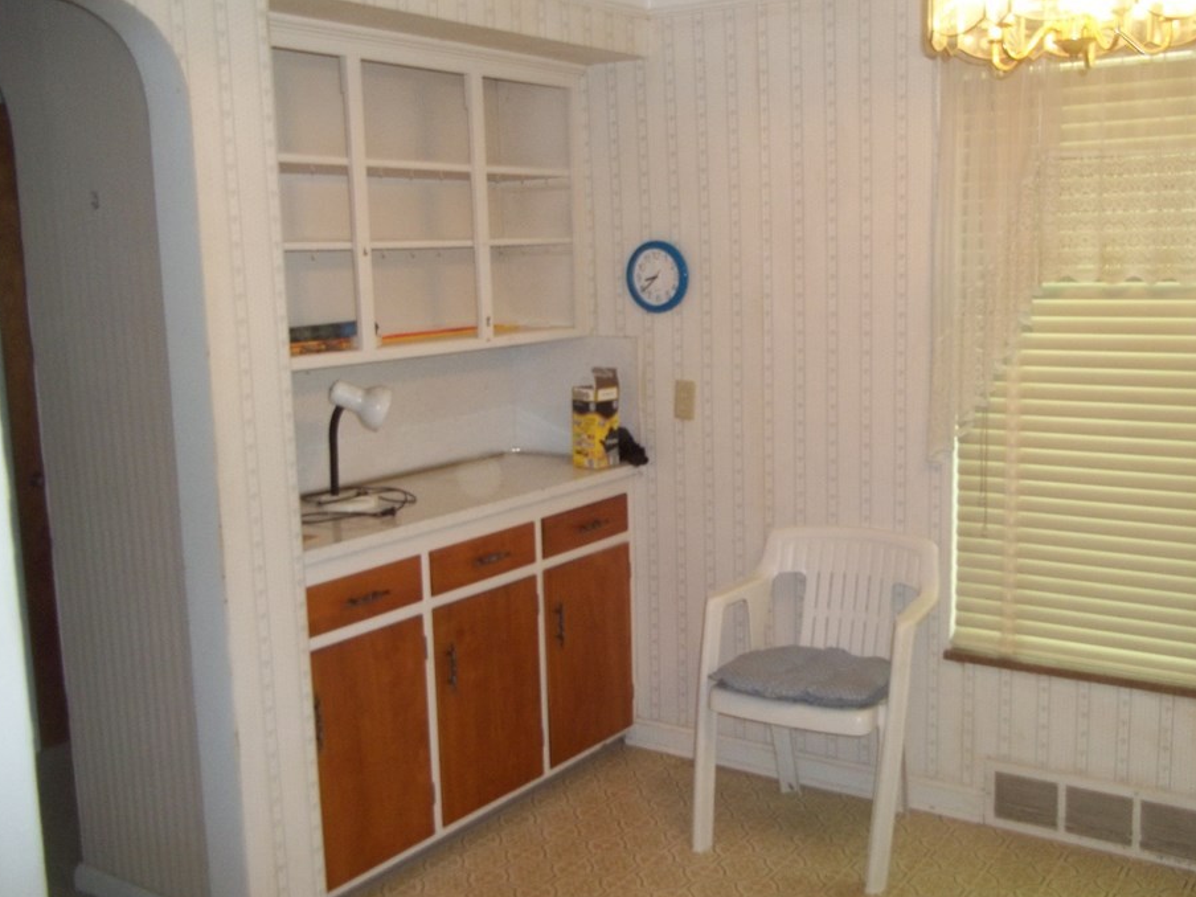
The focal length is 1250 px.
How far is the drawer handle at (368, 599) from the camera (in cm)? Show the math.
Endpoints: (347, 605), (390, 591)
Real size ~ 10.5 cm
Apparent size = sqrt((390 - 347)**2 + (605 - 591)**2) = 45 px
Distance = focal length * real size / apparent size = 1250 * 10.5 / 45 = 291.7 cm
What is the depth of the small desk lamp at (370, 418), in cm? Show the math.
Endpoints: (360, 387), (345, 511)
Real size ~ 33.0 cm
Apparent size = sqrt((360 - 345)**2 + (511 - 387)**2) = 125 px
Distance = focal length * real size / apparent size = 1250 * 33.0 / 125 = 330.0 cm
